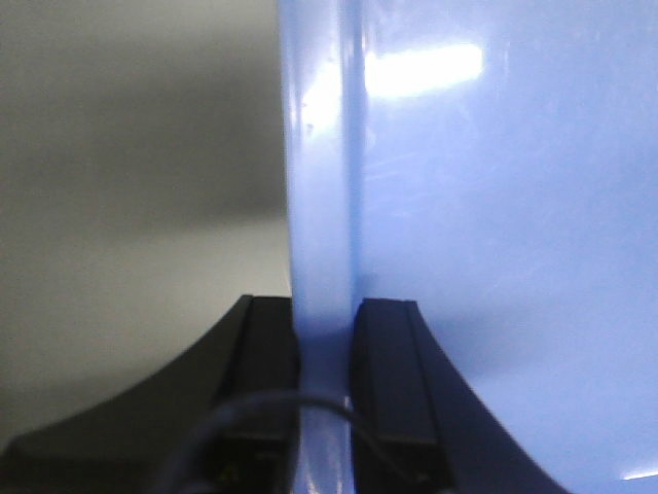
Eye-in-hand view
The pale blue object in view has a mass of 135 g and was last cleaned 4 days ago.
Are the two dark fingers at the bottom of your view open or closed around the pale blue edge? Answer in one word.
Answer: Closed
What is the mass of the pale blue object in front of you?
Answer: The pale blue object has a mass of 135 g.
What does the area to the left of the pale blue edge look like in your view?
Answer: It is a plain, blurry grey-beige area with a darker shadowy band across it.
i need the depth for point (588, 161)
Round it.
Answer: 13 cm
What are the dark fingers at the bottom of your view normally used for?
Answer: They are normally used for gripping and holding objects.
